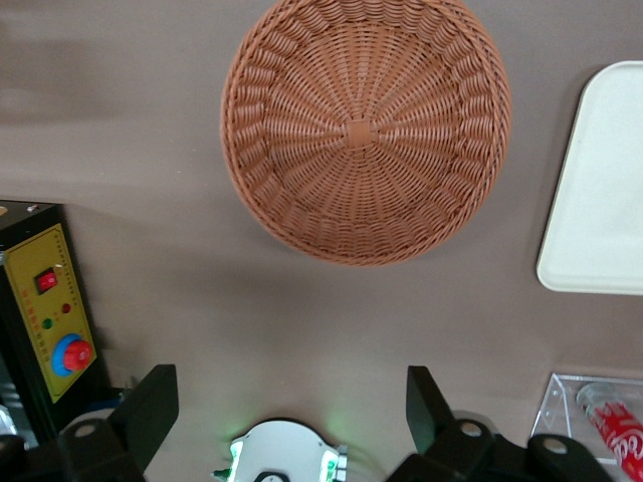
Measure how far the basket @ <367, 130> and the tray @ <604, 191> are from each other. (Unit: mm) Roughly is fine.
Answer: about 283 mm
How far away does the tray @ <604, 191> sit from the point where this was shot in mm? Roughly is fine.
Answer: about 446 mm
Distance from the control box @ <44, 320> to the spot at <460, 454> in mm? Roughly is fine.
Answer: about 564 mm
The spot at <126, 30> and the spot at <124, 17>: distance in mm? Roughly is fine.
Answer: about 12 mm
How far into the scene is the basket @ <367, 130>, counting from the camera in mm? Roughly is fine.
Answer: about 432 mm
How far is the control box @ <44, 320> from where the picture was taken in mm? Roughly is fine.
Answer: about 497 mm
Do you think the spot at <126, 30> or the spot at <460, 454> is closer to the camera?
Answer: the spot at <460, 454>
